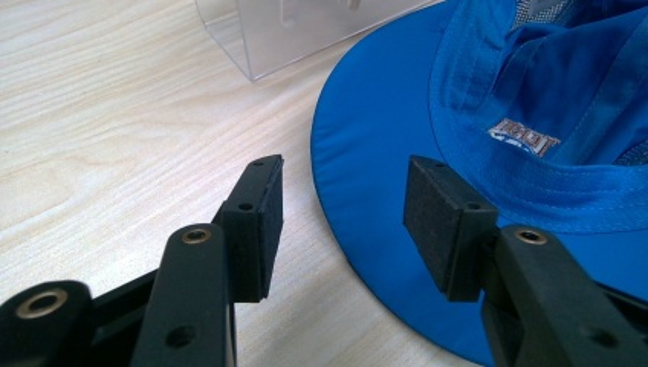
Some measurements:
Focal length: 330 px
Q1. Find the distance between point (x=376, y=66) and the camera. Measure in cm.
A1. ~17.8 cm

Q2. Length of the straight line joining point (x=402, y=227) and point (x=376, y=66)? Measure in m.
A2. ~0.088 m

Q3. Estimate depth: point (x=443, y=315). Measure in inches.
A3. ~5.1 in

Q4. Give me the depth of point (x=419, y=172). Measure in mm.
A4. ~98 mm

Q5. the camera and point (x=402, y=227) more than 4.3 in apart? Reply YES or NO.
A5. YES

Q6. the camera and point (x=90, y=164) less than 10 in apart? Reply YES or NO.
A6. YES

